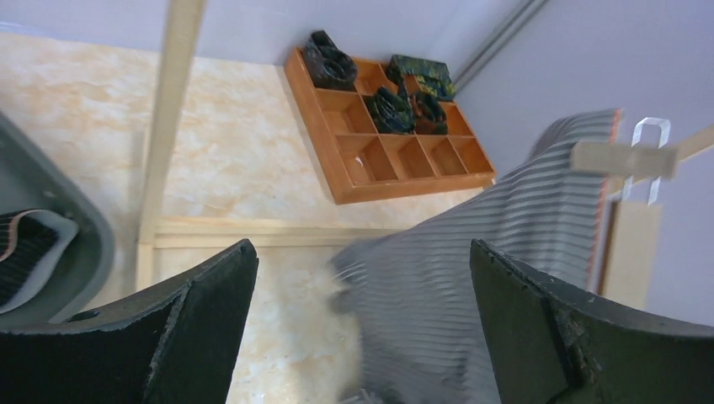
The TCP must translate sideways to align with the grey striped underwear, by 12 cm right.
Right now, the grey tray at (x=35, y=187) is 33 cm from the gripper tips.
